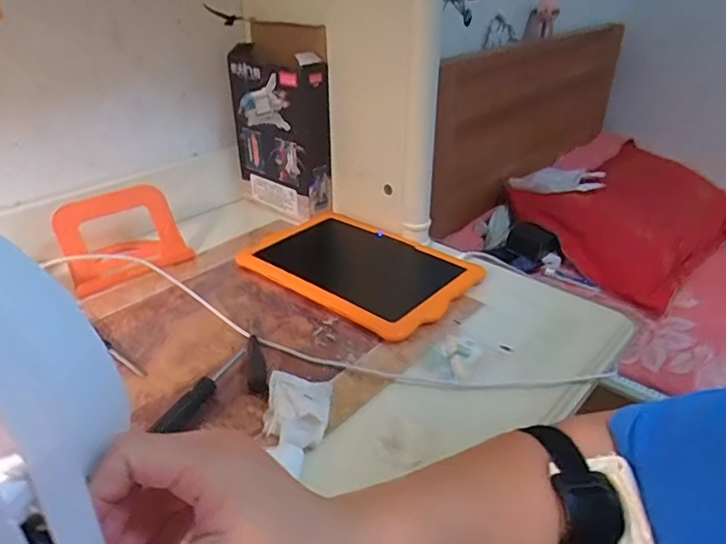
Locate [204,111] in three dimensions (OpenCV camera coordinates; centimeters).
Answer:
(-23.2, -23.6, 79.2)

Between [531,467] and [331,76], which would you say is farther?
[331,76]

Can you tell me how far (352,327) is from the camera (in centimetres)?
56.6

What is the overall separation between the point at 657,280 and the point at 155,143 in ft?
4.122

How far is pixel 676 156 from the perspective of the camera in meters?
1.923

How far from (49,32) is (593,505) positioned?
2.299ft

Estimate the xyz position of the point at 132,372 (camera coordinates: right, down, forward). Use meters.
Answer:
(-0.215, 0.094, 0.504)

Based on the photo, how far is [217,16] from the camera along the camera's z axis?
76.3 centimetres

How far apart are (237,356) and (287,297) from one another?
114mm

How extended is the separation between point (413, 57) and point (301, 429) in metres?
0.406

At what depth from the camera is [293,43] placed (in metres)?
0.718

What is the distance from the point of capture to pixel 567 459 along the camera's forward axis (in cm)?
31.2

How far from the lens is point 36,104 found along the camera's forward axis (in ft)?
2.051

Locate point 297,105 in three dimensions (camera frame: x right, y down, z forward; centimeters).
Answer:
(-8.6, -21.9, 70.9)

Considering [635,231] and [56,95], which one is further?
[635,231]

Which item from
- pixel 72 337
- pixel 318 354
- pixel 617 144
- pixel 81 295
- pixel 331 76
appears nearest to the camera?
pixel 72 337

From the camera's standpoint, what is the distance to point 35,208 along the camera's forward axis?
0.645 m

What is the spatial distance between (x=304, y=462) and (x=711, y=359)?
0.930 meters

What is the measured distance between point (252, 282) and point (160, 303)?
0.354ft

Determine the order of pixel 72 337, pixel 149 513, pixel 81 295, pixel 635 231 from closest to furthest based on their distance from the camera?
pixel 72 337 < pixel 149 513 < pixel 81 295 < pixel 635 231

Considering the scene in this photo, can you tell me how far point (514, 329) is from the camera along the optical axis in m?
0.556

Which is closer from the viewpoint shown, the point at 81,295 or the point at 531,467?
the point at 531,467

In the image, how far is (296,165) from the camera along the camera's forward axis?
0.754 meters
